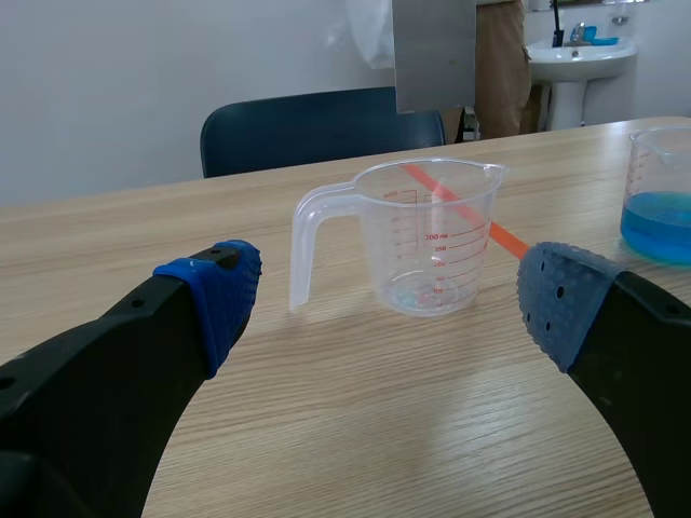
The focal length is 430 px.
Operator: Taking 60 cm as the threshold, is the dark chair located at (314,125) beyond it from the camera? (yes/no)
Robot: yes
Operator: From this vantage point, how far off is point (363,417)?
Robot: Depth: 21.8 cm.
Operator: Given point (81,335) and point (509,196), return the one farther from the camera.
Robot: Point (509,196) is the more distant one.
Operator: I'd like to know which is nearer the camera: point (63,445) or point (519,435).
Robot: Going with point (63,445).
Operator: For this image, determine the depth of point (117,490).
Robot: 7.5 cm.
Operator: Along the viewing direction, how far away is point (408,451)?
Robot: That's 19.8 cm.
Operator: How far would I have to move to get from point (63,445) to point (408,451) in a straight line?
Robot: Somewhere around 16.4 cm.
